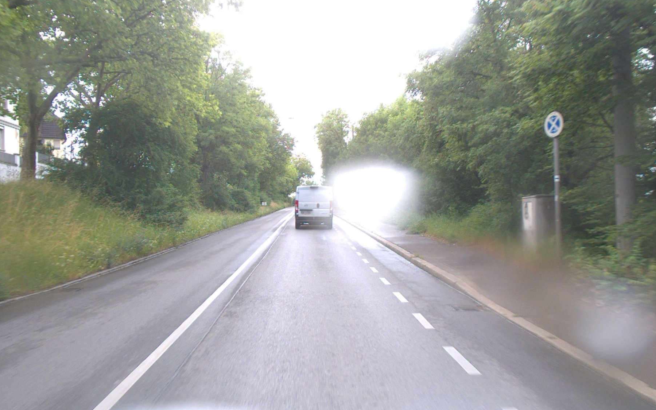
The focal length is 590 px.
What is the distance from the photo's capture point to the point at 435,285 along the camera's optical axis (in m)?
11.4

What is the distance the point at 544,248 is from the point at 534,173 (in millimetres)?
3372

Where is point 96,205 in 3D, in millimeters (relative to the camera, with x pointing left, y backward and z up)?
(9196, -23356, -13)

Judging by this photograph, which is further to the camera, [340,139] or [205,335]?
[340,139]

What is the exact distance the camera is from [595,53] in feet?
32.8

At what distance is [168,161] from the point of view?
25.5 metres

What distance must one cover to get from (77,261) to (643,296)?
11446 mm

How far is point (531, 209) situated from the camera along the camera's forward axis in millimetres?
12565

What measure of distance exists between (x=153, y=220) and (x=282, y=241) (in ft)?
16.8

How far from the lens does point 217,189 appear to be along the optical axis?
4799 centimetres

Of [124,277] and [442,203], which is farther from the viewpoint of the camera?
[442,203]

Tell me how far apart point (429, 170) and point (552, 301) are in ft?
57.8

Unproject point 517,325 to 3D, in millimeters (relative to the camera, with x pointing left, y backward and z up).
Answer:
(-2505, -7808, -1519)

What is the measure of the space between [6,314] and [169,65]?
16.5 meters

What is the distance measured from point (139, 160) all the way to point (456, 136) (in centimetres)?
1364

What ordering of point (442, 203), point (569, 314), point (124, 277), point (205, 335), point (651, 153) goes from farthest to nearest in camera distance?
point (442, 203), point (124, 277), point (651, 153), point (569, 314), point (205, 335)

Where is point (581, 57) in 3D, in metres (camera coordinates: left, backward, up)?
(-4.35, -10.11, 2.42)

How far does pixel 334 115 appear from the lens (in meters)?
75.5

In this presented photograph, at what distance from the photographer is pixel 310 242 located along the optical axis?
72.9ft

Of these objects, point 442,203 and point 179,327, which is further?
point 442,203

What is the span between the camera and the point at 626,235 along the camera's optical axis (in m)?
9.66

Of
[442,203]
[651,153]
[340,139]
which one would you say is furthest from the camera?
[340,139]

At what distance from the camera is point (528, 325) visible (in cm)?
753
